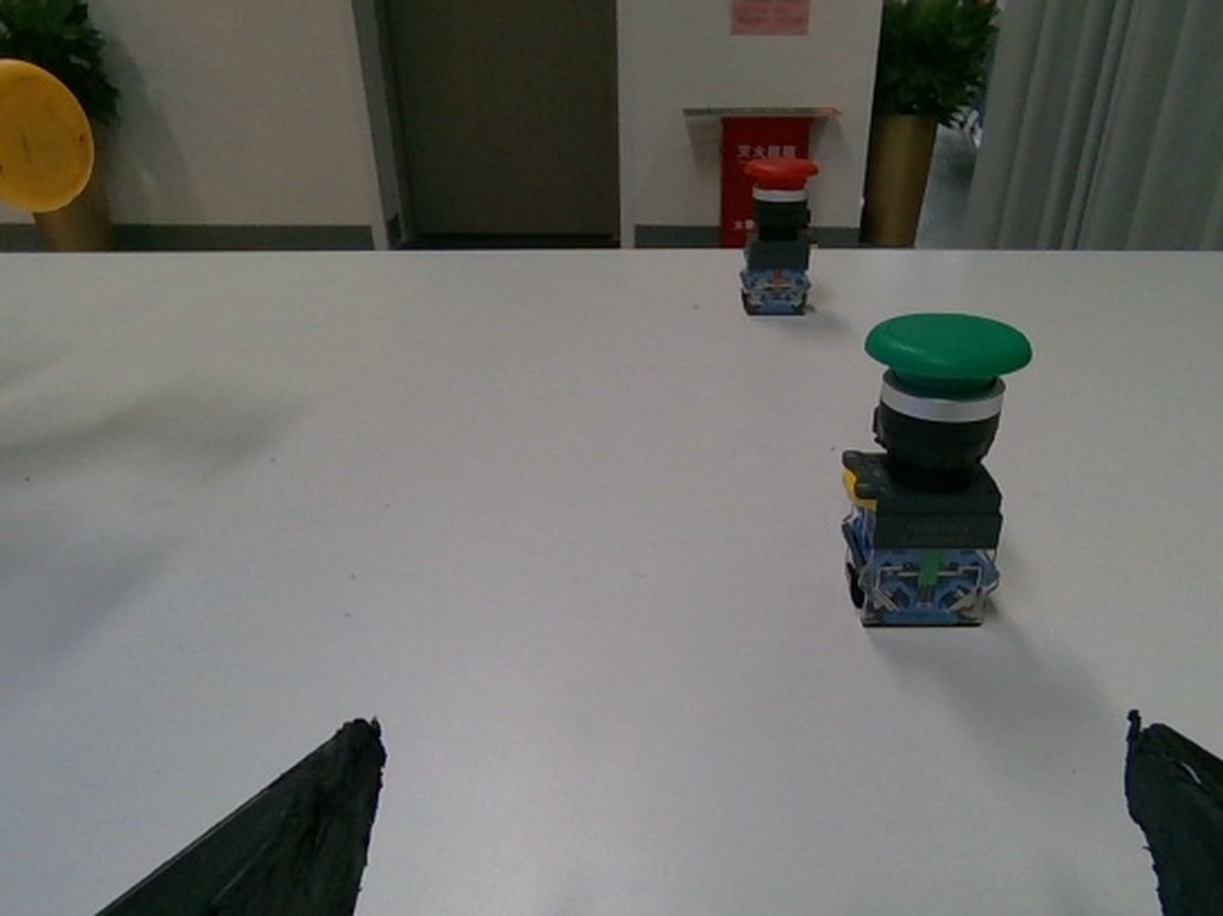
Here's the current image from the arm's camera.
The length of the green button located at <937, 352> is about 3.6cm.
The distance separating the green button located at <937, 352> and the yellow button located at <21, 124> is roughly 27.2cm.
Depth-wise, of the green button located at <937, 352> and the yellow button located at <21, 124>, the nearer is the green button.
